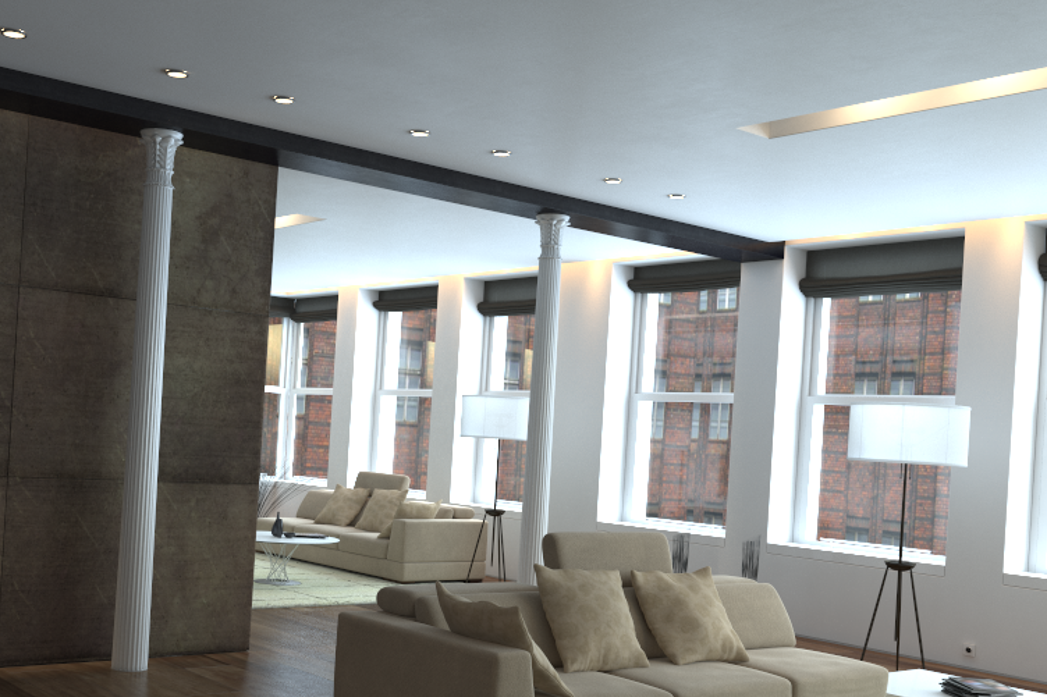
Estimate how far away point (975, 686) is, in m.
6.25
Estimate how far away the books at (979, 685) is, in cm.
626.1
